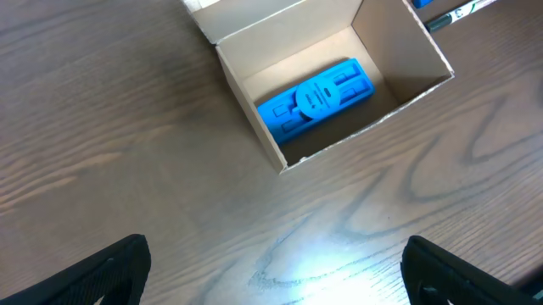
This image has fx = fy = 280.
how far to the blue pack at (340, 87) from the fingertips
28.2 centimeters
